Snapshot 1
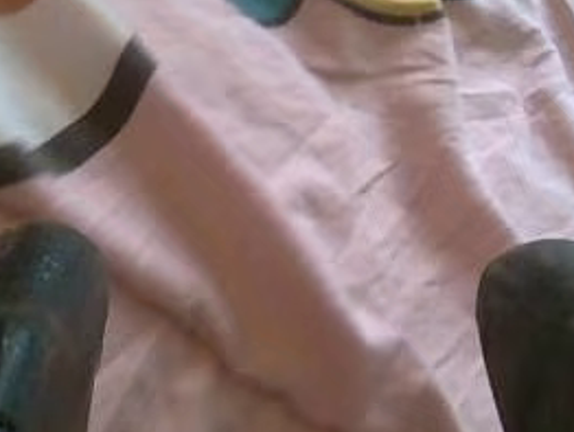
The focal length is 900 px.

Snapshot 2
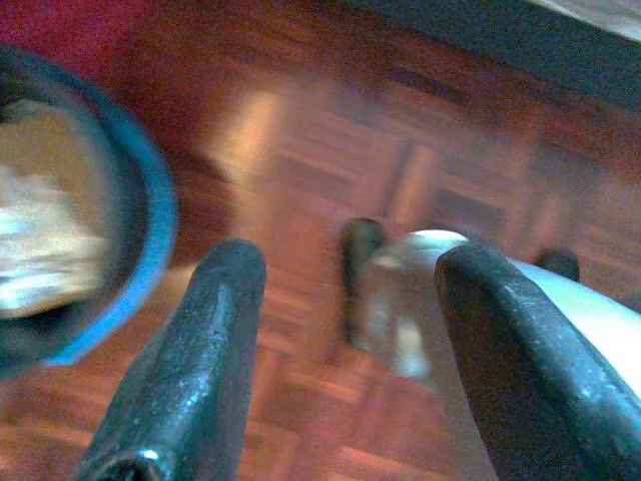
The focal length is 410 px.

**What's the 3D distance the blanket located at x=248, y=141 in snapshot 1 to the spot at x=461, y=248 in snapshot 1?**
Approximately 3.3 inches.

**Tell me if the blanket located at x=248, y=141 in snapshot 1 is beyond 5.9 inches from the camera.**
Yes.

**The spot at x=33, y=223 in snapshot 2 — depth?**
That's 17.4 inches.

